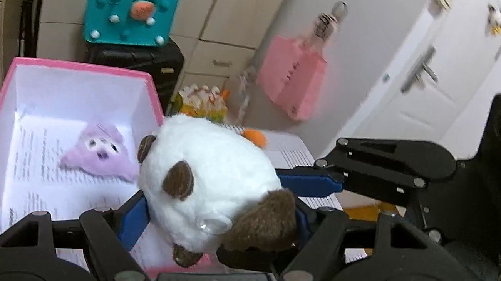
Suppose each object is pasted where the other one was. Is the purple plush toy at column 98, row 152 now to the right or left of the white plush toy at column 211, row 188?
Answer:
right
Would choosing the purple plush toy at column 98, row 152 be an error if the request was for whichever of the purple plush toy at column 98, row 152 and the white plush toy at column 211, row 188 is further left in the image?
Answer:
no
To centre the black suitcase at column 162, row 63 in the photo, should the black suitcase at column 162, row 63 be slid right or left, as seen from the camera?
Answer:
right
